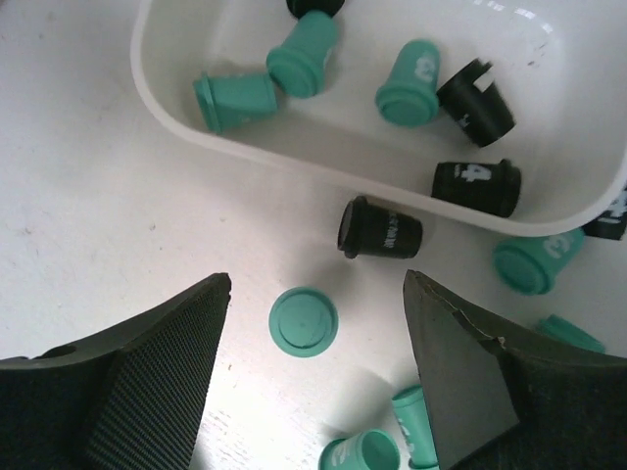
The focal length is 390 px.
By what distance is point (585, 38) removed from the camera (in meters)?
0.234

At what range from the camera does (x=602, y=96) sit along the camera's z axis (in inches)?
8.11

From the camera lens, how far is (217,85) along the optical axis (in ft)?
0.716

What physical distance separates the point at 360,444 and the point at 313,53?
0.216 metres

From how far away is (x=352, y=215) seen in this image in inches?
8.32

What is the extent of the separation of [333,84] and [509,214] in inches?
5.27

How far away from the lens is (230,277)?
243 millimetres

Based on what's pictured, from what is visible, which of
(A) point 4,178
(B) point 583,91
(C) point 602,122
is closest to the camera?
(C) point 602,122

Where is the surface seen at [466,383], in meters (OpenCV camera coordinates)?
(0.035, 0.034, 0.088)

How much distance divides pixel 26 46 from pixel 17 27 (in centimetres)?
1.5

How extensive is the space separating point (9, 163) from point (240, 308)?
18.3 cm

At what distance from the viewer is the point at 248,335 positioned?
24.1 centimetres

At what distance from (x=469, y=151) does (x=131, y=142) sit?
0.218 meters

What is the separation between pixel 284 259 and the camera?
243 millimetres

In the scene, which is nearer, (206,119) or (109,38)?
(206,119)

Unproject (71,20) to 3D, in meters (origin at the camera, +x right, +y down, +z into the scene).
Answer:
(-0.166, -0.147, 0.257)

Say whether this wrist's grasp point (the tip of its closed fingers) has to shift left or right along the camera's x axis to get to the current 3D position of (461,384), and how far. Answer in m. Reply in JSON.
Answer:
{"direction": "right", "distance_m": 0.040}

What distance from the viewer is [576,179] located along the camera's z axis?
20.6cm

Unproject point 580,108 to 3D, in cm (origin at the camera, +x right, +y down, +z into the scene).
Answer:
(15.5, -7.6, 22.3)

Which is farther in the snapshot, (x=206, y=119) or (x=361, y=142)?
(x=361, y=142)

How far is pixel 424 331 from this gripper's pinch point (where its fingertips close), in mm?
50

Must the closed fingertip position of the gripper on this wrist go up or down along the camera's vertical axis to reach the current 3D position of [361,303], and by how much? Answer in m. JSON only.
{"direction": "down", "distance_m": 0.023}

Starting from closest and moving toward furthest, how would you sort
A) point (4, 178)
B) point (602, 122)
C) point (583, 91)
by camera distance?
1. point (602, 122)
2. point (583, 91)
3. point (4, 178)

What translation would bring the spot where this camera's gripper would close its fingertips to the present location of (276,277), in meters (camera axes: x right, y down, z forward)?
(-0.019, 0.007, 0.094)

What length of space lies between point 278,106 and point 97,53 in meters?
0.129

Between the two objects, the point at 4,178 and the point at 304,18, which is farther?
the point at 4,178

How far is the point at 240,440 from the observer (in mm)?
237
